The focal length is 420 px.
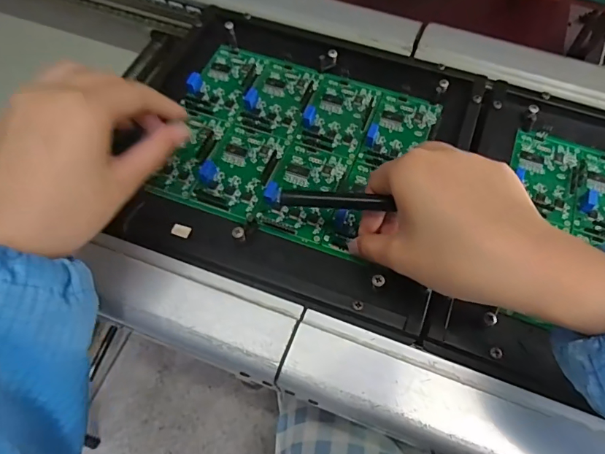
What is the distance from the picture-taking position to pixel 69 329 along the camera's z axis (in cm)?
20.8

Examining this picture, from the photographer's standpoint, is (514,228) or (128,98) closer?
(514,228)

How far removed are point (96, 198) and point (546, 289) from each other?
0.22 metres

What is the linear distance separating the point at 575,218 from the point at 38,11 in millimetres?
664

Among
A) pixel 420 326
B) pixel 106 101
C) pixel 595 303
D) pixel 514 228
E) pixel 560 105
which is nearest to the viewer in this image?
pixel 595 303

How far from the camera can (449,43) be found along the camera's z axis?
0.37 meters

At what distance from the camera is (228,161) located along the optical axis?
1.070 ft

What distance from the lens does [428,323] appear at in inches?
10.17

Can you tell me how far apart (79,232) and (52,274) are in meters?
0.03

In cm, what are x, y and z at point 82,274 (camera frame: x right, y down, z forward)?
(-11.1, 2.4, 22.4)

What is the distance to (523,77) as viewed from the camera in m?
0.35

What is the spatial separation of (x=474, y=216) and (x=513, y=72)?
0.22 meters

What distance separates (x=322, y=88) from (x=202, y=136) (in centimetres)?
10.7

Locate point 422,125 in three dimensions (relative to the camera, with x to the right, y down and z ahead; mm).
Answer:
(97, -82, 336)

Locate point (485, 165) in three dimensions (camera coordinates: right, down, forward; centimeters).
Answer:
(9.9, -3.3, 22.2)

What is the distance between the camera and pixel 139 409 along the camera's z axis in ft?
3.14

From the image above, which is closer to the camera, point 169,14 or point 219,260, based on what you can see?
point 219,260

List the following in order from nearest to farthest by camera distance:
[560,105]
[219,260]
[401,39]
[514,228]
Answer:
[514,228] < [219,260] < [560,105] < [401,39]

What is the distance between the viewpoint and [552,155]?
1.049ft

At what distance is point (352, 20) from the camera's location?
39.1 cm

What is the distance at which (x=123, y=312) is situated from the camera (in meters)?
0.27

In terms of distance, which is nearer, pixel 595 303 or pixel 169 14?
pixel 595 303

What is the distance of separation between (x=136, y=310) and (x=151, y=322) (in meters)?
0.01
